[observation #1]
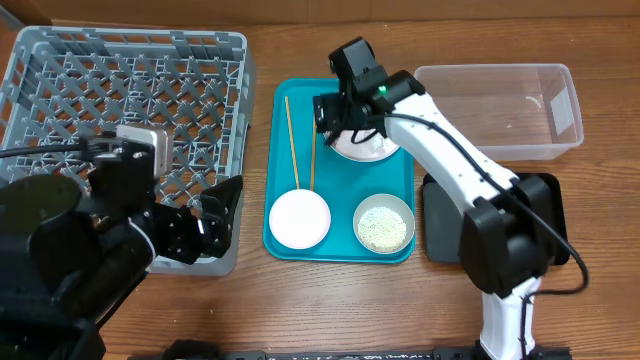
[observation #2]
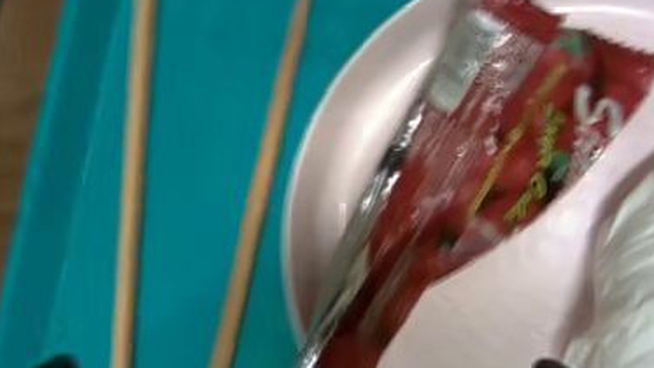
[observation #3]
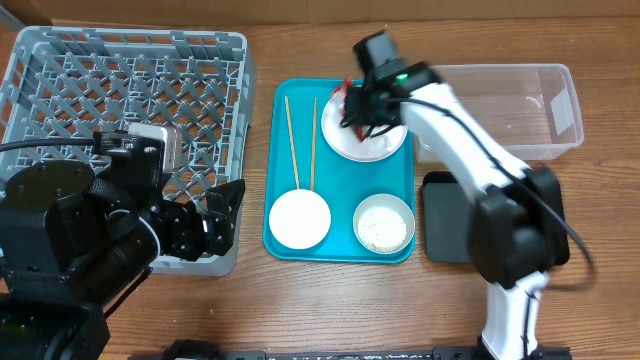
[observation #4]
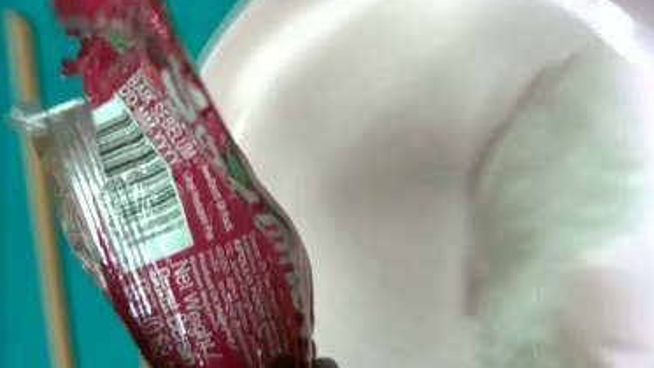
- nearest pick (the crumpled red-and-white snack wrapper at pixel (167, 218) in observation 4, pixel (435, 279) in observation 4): The crumpled red-and-white snack wrapper at pixel (167, 218) in observation 4.
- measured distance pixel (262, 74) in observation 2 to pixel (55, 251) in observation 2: 110 millimetres.
